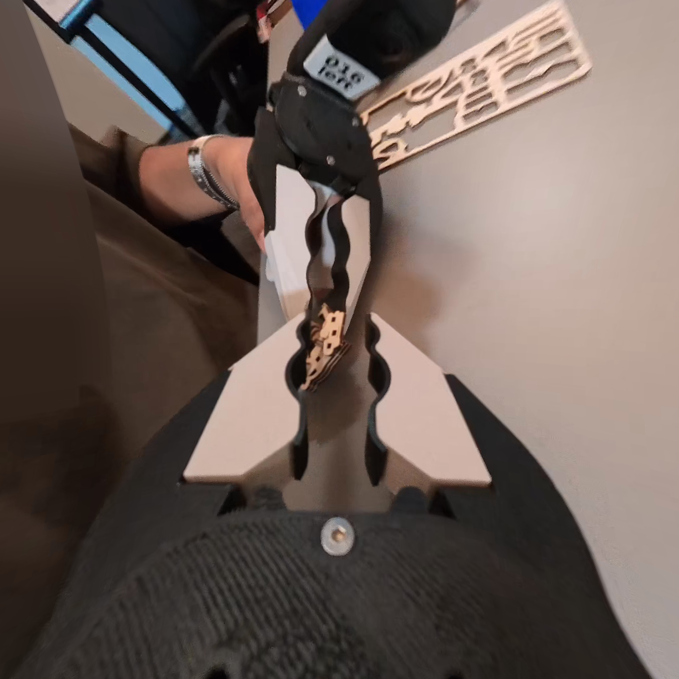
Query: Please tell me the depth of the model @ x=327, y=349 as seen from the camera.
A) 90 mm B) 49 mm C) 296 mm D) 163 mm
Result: D
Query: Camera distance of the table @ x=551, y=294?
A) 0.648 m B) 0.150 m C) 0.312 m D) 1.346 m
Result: B
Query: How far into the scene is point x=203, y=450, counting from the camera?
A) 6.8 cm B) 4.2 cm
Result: A
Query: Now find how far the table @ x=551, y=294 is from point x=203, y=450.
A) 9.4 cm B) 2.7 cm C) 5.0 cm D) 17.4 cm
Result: D
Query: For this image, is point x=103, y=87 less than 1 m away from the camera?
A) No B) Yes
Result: A
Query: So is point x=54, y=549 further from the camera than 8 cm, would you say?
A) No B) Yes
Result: B
